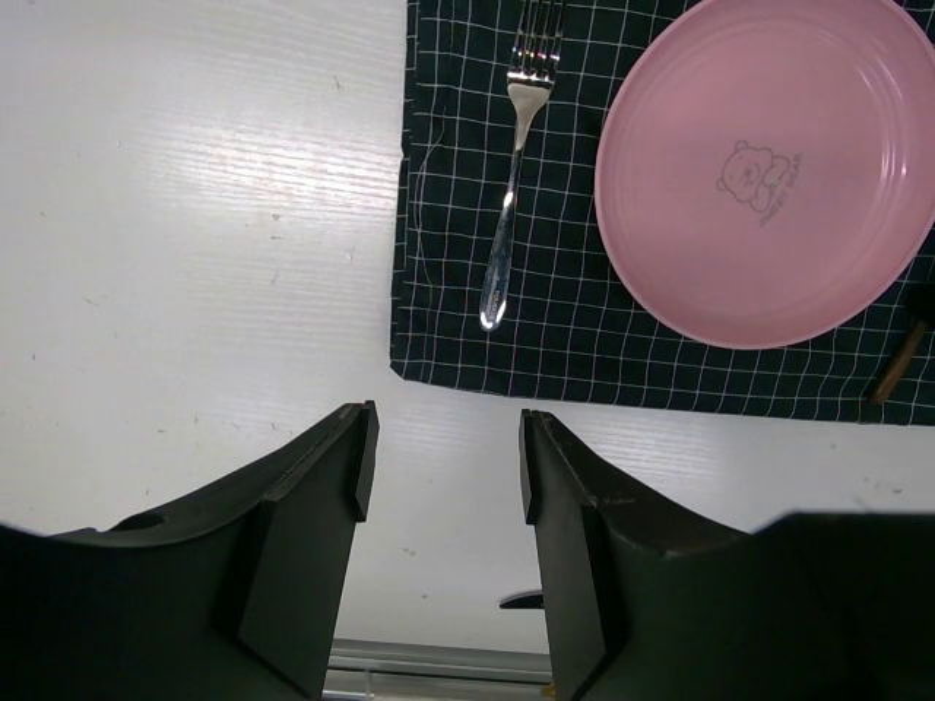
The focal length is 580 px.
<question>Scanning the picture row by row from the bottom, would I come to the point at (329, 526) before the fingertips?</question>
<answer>yes</answer>
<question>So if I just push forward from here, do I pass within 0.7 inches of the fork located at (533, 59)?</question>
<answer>no</answer>
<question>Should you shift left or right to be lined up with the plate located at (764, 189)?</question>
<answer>right</answer>
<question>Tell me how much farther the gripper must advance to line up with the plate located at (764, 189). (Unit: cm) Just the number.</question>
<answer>21.2</answer>
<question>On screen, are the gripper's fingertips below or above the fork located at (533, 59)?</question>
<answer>below</answer>
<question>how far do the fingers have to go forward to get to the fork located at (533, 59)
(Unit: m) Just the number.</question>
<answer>0.242</answer>
